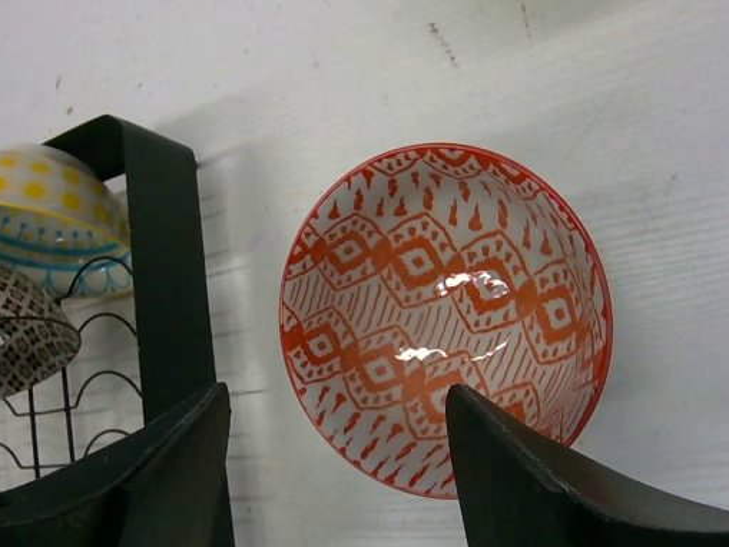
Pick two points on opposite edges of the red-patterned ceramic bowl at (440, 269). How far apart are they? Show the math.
True size ≈ 11.4 cm
Opposite edges: (292, 384), (592, 245)
Apparent size = sqrt((592 - 292)^2 + (384 - 245)^2) = 331 px
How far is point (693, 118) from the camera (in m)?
0.214
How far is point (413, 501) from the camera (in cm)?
26.7
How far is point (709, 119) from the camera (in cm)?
21.2
